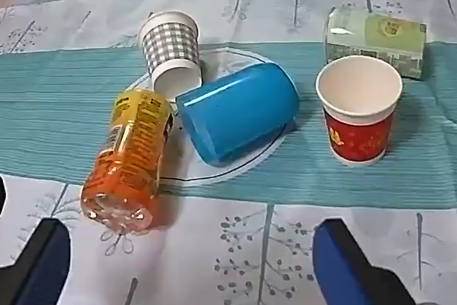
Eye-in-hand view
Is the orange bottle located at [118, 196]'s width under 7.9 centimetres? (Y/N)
Y
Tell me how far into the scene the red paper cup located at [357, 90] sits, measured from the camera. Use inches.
I'd say 13.8 inches.
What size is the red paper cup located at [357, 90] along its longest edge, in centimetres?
9.2 centimetres or so.
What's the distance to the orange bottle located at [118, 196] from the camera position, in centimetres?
The camera is 34.3 centimetres from the orange bottle located at [118, 196].
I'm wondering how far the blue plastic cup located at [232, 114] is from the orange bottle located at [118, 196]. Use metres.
0.122 metres or so.
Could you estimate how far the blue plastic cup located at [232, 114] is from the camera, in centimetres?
38.9 centimetres or so.
